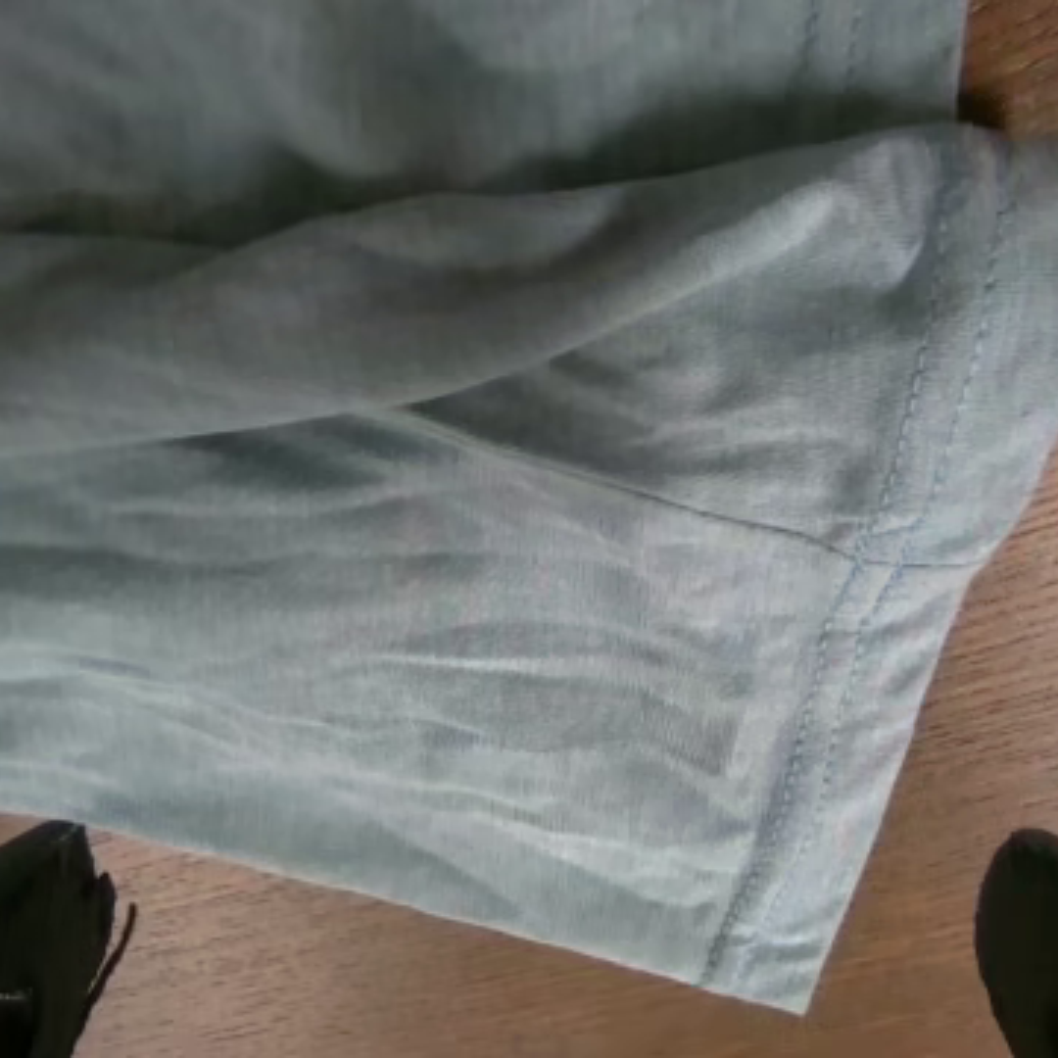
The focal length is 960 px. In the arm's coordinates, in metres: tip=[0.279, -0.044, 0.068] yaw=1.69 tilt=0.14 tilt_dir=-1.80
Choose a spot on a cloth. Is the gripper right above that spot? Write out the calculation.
Cloth: pixel (336, 412)
Spot straight below the gripper: (598, 572)
Error right in the image ≈ -0.044 m
Error up in the image ≈ 0.025 m
Image right, in the arm's axes = (cos(yaw), sin(yaw)) = (cos(1.69), sin(1.69)) = (-0.119, 0.993)
Image up, in the arm's axes = (-sin(yaw), cos(yaw)) = (-0.993, -0.119)
Move = error right × image right + error up × image up = -0.044 × (-0.119, 0.993) + 0.025 × (-0.993, -0.119) = (-0.020, -0.047) m
Target = tip + move = (0.279, -0.044) + (-0.020, -0.047) = (0.259, -0.091) m
Length of the move = √((-0.020)² + (-0.047)²) = 0.051 m
Lined up (within 0.02 m)? 0.051 ≥ 0.02, so no
